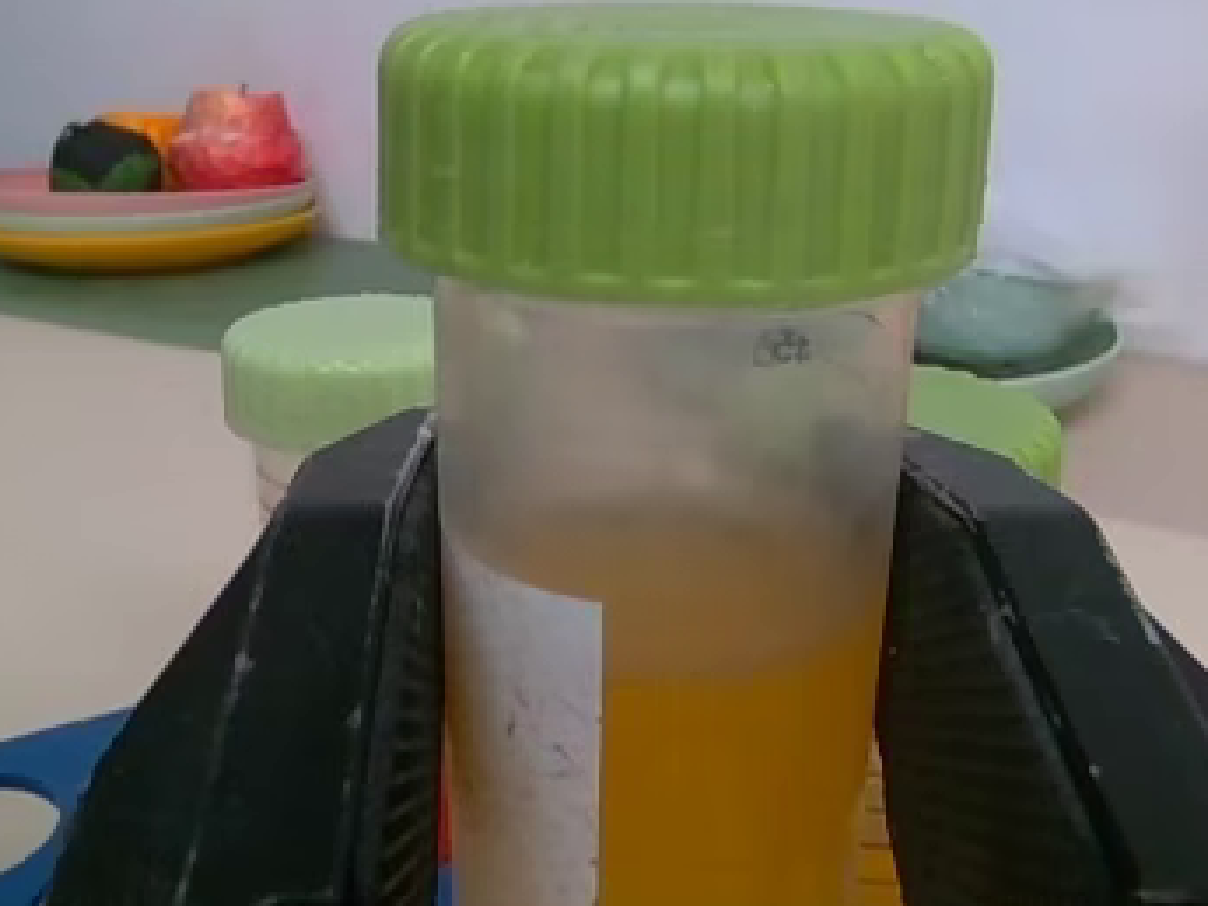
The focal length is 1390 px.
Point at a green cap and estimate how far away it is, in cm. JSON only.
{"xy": [635, 155], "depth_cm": 6.3}
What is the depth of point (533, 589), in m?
0.08
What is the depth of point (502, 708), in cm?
8.0
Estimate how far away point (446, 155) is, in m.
0.07
